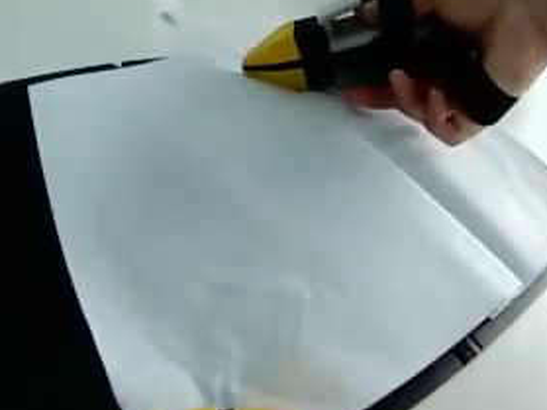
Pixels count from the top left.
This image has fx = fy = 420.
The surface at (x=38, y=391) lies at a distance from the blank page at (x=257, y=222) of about 11.7 cm.
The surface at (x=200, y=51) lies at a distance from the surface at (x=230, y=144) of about 14.9 cm.
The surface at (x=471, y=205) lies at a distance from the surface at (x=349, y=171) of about 7.7 cm.
